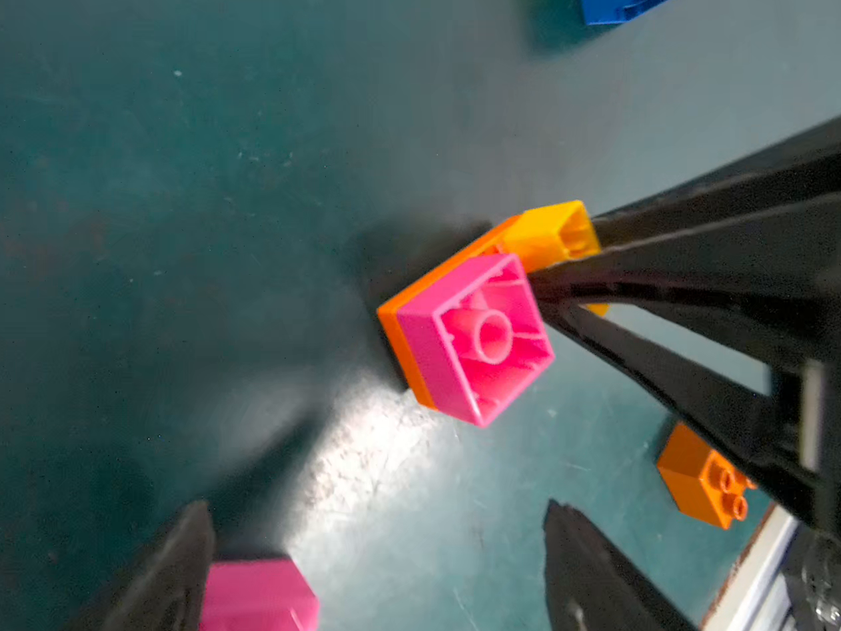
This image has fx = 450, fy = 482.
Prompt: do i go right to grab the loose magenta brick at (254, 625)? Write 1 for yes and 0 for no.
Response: 0

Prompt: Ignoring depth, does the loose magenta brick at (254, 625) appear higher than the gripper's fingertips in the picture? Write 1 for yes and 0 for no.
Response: 0

